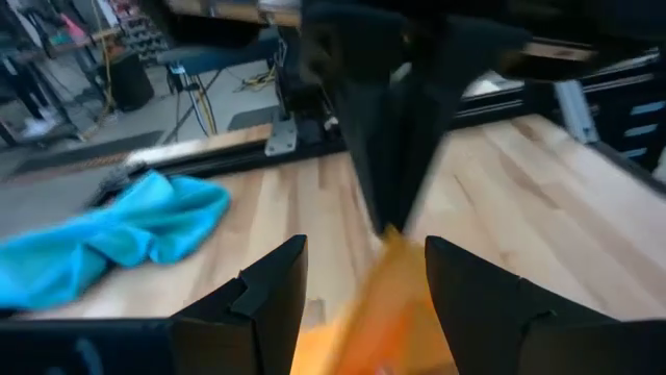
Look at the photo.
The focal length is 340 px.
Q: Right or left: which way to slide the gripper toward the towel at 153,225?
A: Left
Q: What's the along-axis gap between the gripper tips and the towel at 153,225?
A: Roughly 297 mm
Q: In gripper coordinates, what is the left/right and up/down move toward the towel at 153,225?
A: 249 mm to the left / 136 mm down
